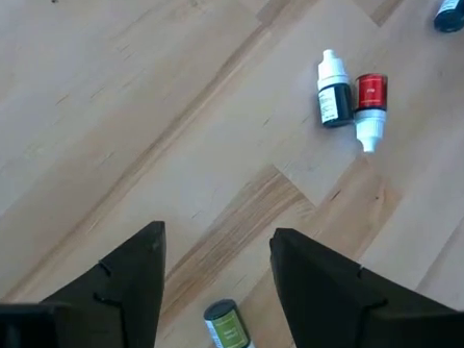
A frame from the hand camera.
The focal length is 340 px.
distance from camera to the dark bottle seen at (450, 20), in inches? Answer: About 9.8 inches.
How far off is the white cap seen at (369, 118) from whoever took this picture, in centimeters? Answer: I'd say 21.8 centimeters.
